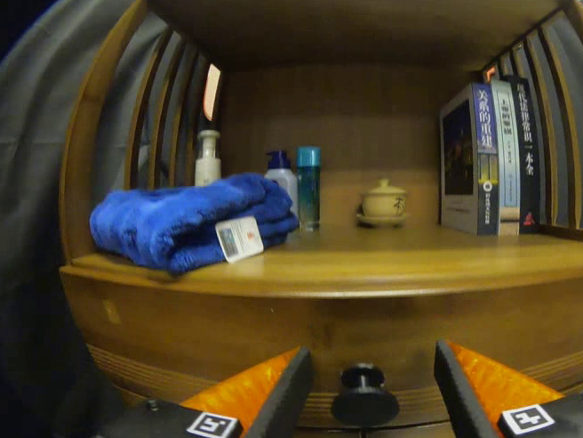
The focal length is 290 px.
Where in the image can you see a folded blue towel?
(186, 222)

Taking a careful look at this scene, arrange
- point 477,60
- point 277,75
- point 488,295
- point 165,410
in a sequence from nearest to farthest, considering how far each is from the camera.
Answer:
point 165,410
point 488,295
point 477,60
point 277,75

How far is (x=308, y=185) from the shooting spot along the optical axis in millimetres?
464

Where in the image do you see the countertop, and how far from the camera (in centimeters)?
(417, 262), 20.4 centimeters

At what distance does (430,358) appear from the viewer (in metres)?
0.153

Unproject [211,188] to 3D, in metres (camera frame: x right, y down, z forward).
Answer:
(-0.068, -0.029, 0.238)

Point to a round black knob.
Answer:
(364,396)

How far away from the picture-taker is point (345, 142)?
20.84 inches

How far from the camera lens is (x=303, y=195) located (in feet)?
1.535

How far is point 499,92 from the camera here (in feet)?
0.983

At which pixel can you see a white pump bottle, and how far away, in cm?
(207,158), 46.8 cm

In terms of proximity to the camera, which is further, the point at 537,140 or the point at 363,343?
the point at 537,140

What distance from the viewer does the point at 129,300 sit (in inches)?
7.87

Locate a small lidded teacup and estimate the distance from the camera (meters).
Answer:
(383, 202), 0.435 meters

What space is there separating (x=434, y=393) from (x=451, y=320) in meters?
0.069

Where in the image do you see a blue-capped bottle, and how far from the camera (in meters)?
[280,174], 0.470 meters

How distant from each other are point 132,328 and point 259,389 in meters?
0.155

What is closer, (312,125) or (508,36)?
(508,36)

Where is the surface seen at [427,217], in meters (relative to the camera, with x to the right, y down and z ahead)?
(0.257, -0.005, 0.510)

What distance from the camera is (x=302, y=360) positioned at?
136mm

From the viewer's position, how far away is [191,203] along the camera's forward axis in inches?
8.21

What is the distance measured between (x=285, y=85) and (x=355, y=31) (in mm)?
198

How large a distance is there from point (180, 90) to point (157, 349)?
1.308 feet
